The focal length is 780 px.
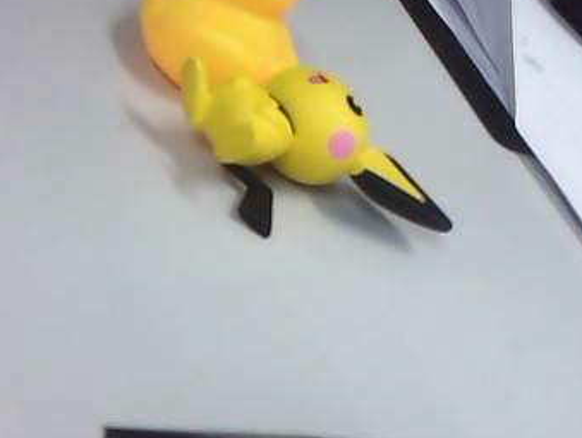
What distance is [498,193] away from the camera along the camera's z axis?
10.36 inches

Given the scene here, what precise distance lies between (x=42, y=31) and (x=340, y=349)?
0.375ft

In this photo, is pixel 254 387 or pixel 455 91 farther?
pixel 455 91

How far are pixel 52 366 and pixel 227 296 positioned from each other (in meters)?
0.04

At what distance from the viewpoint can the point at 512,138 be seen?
29.7 centimetres

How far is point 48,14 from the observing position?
222 millimetres

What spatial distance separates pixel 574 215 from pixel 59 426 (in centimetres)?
20.3

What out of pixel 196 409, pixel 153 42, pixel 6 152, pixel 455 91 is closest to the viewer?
pixel 196 409

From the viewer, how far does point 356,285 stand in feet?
0.64

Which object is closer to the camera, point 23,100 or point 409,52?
point 23,100

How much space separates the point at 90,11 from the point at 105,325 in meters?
0.11

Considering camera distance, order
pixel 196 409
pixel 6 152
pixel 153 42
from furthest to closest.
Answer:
pixel 153 42 > pixel 6 152 > pixel 196 409

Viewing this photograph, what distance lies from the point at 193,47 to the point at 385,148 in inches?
2.89

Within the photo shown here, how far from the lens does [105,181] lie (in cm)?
18.5

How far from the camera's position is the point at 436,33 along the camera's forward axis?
13.25 inches

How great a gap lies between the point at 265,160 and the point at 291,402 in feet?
0.21

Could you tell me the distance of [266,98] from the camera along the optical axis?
7.62 inches

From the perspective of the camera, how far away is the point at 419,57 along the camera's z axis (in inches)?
12.42

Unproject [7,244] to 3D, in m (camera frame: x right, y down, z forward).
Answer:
(-0.054, 0.005, 0.161)

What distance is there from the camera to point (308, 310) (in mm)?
182

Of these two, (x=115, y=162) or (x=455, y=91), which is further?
(x=455, y=91)

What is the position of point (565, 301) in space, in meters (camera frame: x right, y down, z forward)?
(0.085, 0.025, 0.233)

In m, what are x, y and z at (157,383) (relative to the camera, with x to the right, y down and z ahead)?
(-0.025, 0.031, 0.151)
